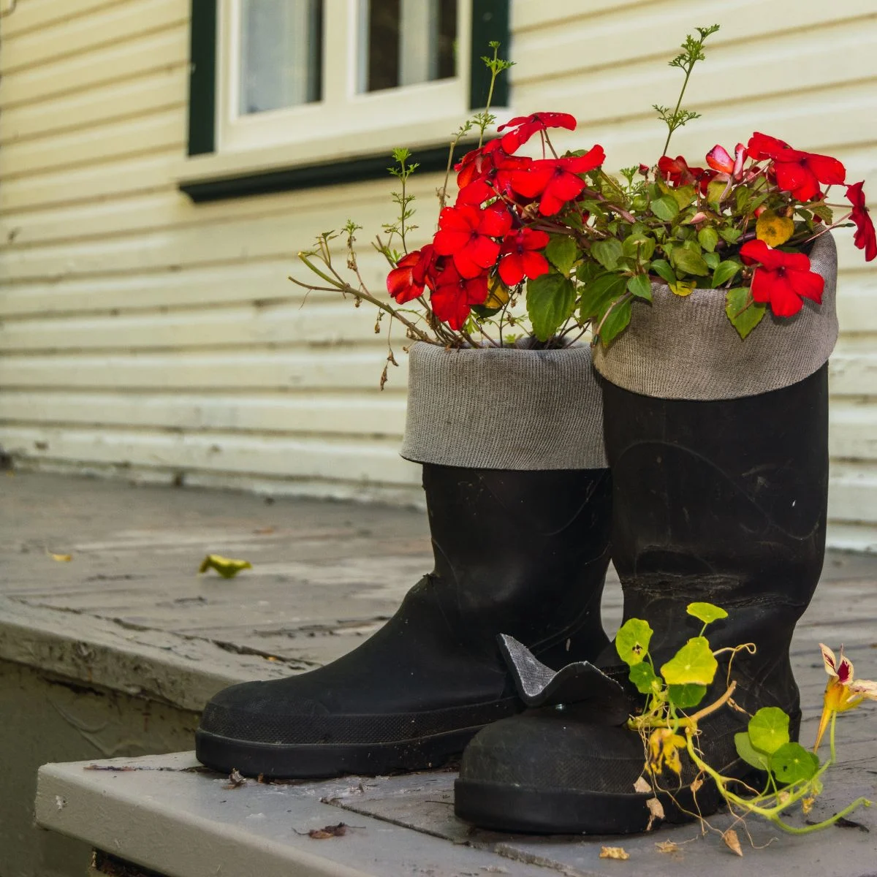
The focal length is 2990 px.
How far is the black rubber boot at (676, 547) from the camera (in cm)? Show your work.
Endpoints: (670, 399), (611, 833)
Physical size ≈ 27.5 cm
Size in the image = √((670 - 611)² + (833 - 399)²) = 438 px
Distance from the camera = focal length × physical size / size in the image = 2990 × 27.5 / 438 = 187.7 cm
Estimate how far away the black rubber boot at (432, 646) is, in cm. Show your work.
Endpoints: (602, 469), (320, 777)
Physical size ≈ 28.1 cm
Size in the image = √((602 - 320)² + (777 - 469)²) = 418 px
Distance from the camera = focal length × physical size / size in the image = 2990 × 28.1 / 418 = 201.0 cm
